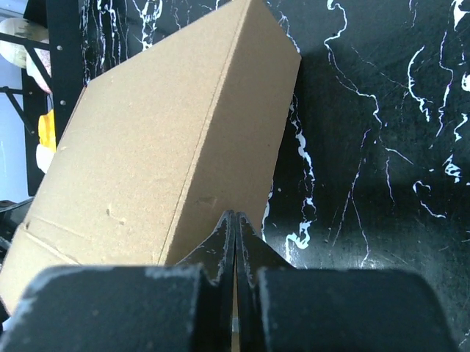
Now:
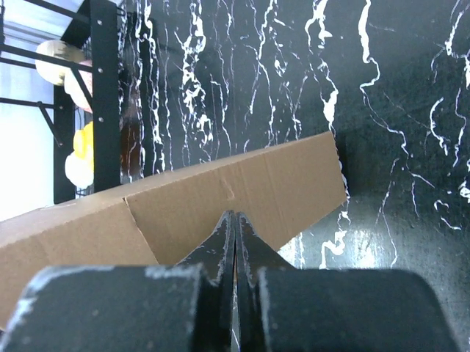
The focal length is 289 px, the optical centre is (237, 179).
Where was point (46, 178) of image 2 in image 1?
[19, 169]
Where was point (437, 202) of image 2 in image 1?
[416, 183]
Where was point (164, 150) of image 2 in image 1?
hidden
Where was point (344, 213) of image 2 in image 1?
[309, 199]
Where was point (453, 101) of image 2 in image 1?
[437, 49]
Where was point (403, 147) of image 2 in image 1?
[375, 114]
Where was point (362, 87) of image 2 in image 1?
[326, 42]
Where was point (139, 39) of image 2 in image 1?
[100, 11]
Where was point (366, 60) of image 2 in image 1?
[331, 6]
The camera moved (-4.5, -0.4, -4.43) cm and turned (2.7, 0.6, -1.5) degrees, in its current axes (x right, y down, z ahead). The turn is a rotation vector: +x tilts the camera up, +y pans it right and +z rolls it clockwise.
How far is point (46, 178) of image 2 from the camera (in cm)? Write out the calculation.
Match in image 1: (19, 169)
Lens distortion: small
Without the rotation = (19, 169) rotated by (-2.7, -0.6, 1.5) degrees = (15, 177)
Parallax in x = 15 - 46 = -31 px
Pixels from centre = 15 - 237 = -222 px
Depth = (focal length * move right - pixels from centre * move ahead) / parallax = (289 * (-4.5) - (-222) * (-4.43)) / (-31) = (-1300.5 - 983.46) / (-31) = -2283.96 / (-31) = 73.7 cm
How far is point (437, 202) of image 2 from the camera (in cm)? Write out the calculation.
Match in image 1: (416, 183)
Lens distortion: small
Without the rotation = (416, 183) rotated by (-2.7, -0.6, 1.5) degrees = (412, 201)
Parallax in x = 412 - 437 = -25 px
Pixels from centre = 412 - 237 = 175 px
Depth = (focal length * move right - pixels from centre * move ahead) / parallax = (289 * (-4.5) - 175 * (-4.43)) / (-25) = (-1300.5 - (-775.25)) / (-25) = -525.25 / (-25) = 21.0 cm
